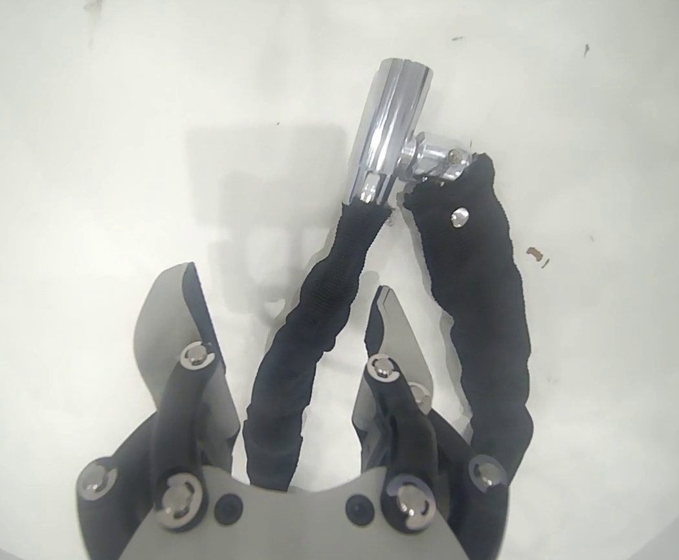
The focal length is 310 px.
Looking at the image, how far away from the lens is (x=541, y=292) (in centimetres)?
15.2

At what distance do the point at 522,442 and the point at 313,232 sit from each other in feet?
0.478

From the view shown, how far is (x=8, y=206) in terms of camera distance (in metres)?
0.132

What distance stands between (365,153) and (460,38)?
0.054m

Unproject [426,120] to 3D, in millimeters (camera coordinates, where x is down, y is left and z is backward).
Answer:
(-62, -34, -127)

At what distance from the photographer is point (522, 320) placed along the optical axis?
0.141 meters

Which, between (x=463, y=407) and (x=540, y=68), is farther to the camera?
(x=463, y=407)

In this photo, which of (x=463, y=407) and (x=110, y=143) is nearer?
(x=110, y=143)

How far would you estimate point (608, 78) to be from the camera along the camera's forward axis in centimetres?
12.2

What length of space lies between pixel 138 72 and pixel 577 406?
26.9 centimetres

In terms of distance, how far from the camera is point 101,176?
130mm

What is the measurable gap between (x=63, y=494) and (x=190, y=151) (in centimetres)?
30.2

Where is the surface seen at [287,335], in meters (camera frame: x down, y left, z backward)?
(0.024, 0.023, -0.132)

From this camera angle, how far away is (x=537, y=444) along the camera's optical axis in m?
0.185

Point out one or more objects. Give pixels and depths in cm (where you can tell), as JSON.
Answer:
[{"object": "lock", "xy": [388, 127], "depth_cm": 11.2}, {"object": "black sleeved chain", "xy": [479, 315]}]

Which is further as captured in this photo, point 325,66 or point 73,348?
point 73,348

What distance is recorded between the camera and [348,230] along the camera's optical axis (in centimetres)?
11.8

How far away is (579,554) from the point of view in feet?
0.723
